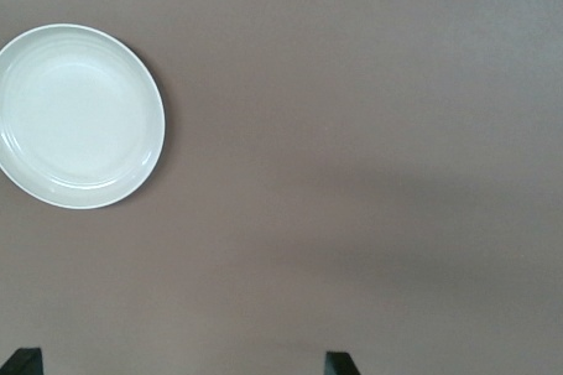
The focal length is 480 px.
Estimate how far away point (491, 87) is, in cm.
50.8
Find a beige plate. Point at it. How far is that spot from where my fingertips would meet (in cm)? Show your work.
Where the fingertips would meet: at (188, 362), depth ≈ 16.4 cm
Beige plate: at (71, 115), depth ≈ 52.7 cm
Ahead = object depth - fingertip depth = 52.7 - 16.4 = 36.3 cm
Right of the fingertips ≈ -15.3 cm
Down from the fingertips ≈ -13.9 cm
Straight-line distance = √(ahead² + right² + down²) = √(36.3² + (-15.3)² + (-13.9)²) = 41.8 cm
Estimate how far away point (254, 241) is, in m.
0.57
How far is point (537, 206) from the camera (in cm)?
54.8
